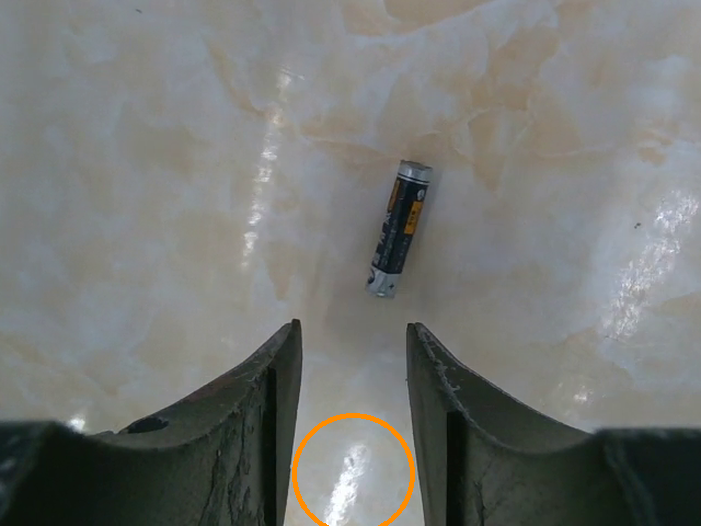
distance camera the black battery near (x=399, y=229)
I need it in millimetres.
141
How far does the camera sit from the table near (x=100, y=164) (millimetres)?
169
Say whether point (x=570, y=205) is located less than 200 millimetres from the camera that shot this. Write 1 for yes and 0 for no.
1
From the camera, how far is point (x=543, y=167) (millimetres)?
135
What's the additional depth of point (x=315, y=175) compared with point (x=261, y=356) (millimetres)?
43
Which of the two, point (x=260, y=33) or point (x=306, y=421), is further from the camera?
point (x=306, y=421)
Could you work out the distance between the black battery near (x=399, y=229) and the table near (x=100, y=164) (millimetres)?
109
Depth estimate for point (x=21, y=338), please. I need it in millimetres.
200
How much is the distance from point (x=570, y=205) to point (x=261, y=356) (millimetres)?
96
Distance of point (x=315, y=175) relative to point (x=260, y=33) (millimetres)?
45
